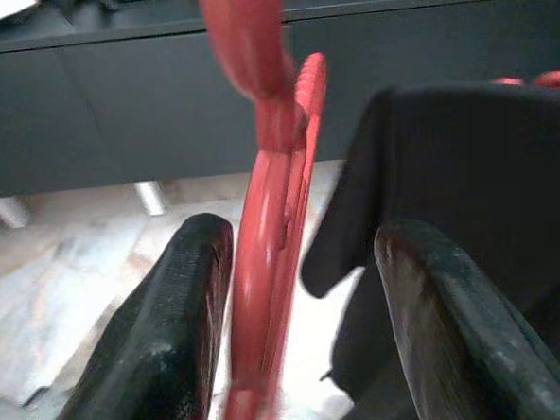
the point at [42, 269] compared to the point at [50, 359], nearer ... The point at [50, 359]
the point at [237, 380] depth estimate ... 0.090 m
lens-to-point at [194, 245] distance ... 0.086 m
